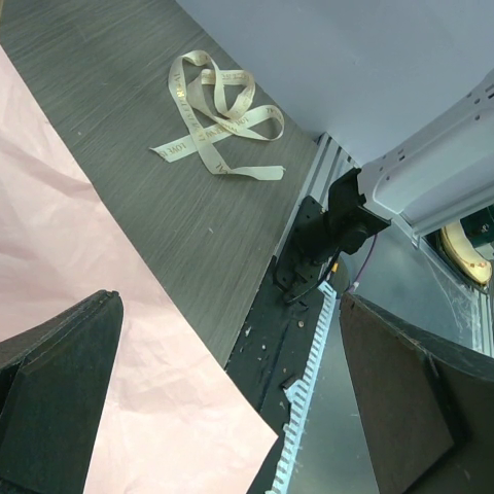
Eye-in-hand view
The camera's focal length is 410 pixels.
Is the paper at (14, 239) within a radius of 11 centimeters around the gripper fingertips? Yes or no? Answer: no
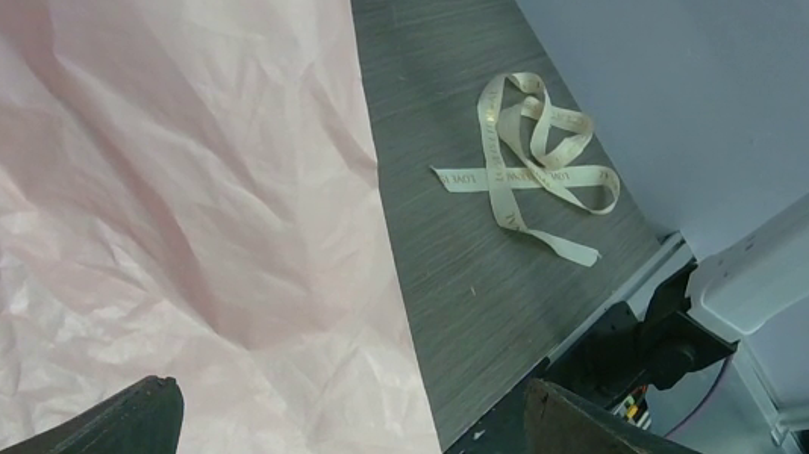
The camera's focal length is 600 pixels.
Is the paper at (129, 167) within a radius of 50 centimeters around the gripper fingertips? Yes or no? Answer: yes
